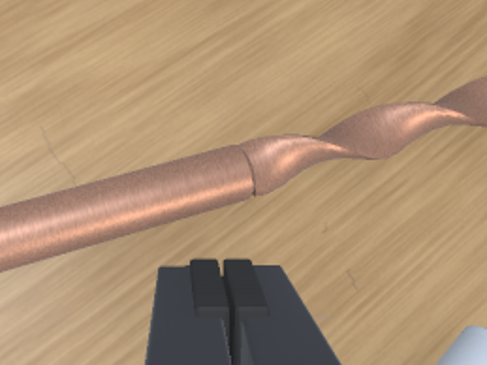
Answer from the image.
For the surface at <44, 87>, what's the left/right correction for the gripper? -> Left 3.4 centimetres.
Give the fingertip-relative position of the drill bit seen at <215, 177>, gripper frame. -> Left 0.1 centimetres, up 2.2 centimetres, forward 0.6 centimetres.
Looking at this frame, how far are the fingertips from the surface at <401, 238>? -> Roughly 4.5 centimetres.
